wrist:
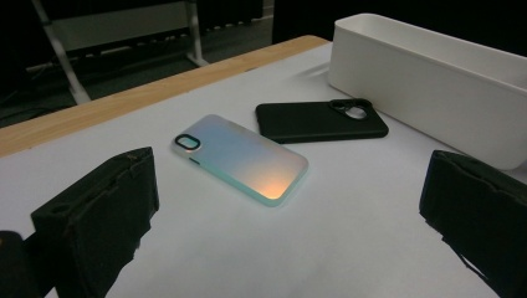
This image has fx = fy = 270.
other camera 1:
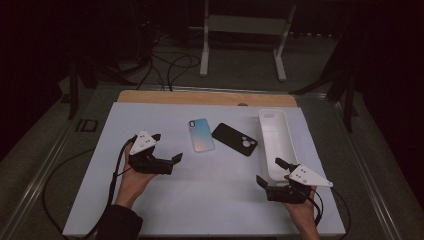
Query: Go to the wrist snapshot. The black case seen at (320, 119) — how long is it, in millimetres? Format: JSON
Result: {"answer_mm": 163}
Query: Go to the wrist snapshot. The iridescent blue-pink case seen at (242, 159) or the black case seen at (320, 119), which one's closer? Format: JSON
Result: {"answer": "iridescent blue-pink case"}
